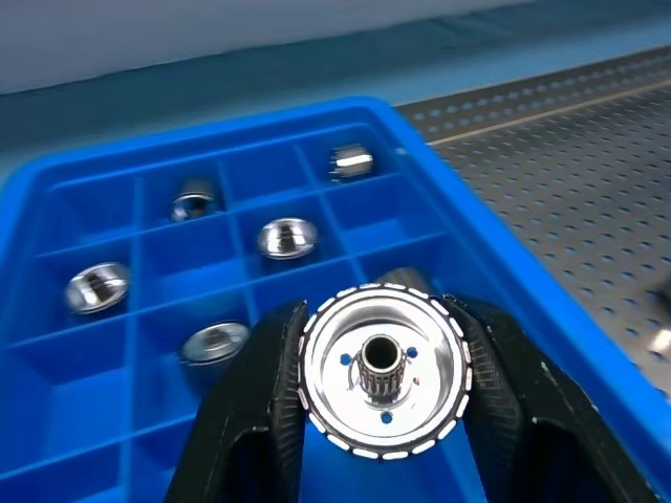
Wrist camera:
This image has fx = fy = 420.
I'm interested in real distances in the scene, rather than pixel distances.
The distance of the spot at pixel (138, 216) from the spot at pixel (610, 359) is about 23 centimetres.
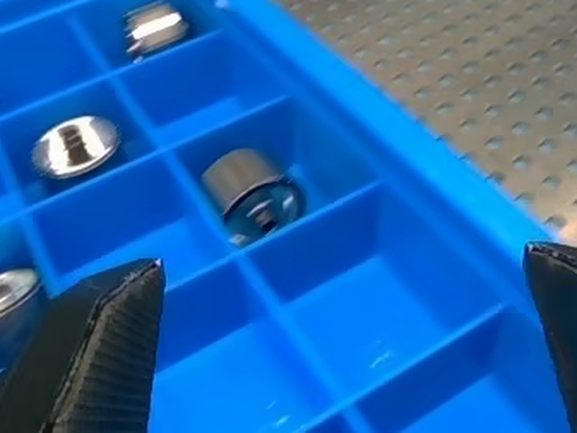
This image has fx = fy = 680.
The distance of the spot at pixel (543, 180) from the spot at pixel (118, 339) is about 22 centimetres.
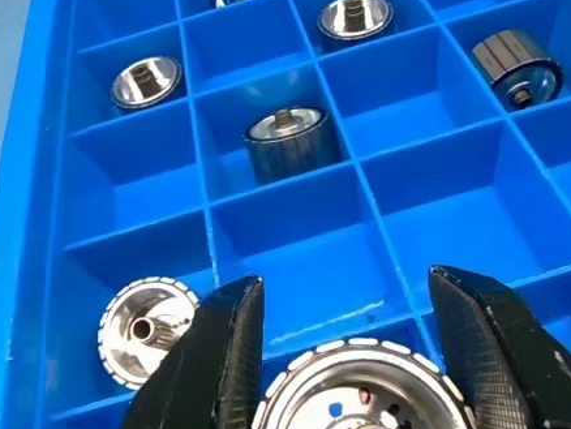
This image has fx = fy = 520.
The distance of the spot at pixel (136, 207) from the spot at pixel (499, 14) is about 17 centimetres.
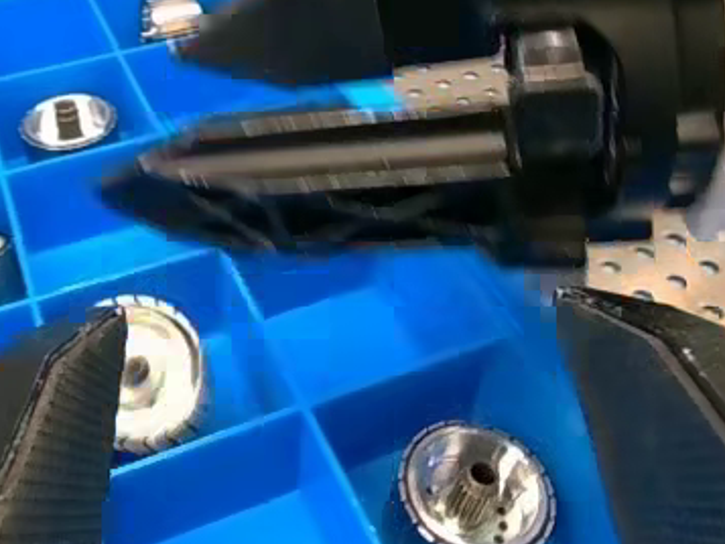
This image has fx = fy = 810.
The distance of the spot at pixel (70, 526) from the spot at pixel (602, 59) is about 10 centimetres.
